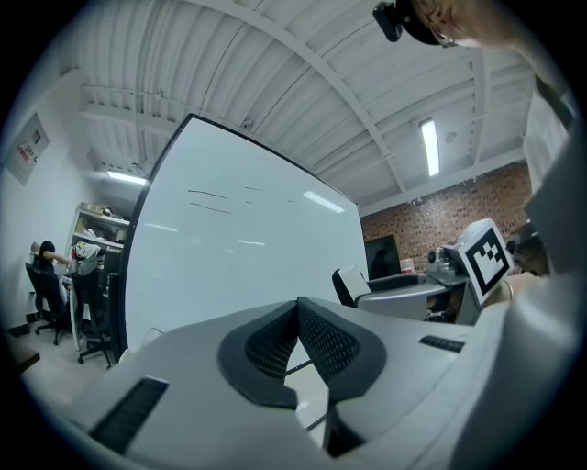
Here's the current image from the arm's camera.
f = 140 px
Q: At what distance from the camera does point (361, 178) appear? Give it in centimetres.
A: 194 centimetres
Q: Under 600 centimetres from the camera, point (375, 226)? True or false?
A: true
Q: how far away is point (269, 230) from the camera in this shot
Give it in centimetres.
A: 41 centimetres
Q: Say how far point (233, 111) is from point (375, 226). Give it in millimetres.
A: 2773 millimetres
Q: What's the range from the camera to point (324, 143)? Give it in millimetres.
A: 1466 millimetres
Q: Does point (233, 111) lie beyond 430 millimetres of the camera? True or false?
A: true
